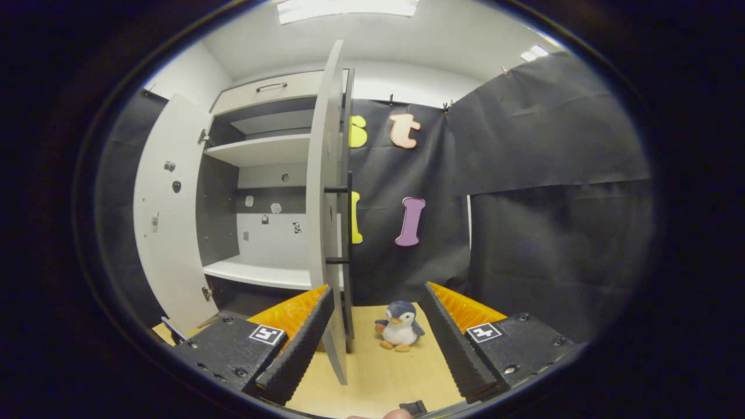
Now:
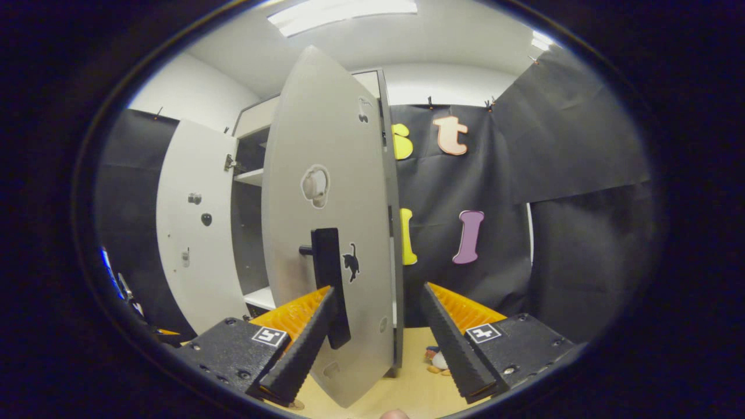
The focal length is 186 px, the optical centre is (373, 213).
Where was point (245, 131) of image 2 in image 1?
[223, 109]
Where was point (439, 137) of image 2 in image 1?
[393, 130]
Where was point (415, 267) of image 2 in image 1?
[361, 246]
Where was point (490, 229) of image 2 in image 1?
[433, 217]
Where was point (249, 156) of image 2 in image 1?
[220, 132]
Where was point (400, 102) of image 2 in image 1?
[363, 96]
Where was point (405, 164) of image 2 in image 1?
[358, 152]
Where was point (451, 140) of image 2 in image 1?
[403, 134]
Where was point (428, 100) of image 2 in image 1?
[390, 97]
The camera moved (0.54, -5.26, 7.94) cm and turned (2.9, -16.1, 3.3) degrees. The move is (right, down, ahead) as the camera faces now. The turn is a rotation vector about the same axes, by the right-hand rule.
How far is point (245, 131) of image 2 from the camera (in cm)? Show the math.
In image 1: (223, 109)
Lens distortion: too large to triangulate
Depth by eye ≈ 45.2 cm
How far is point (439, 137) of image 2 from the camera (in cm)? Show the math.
In image 1: (393, 130)
Lens distortion: too large to triangulate
Depth by eye ≈ 92.3 cm
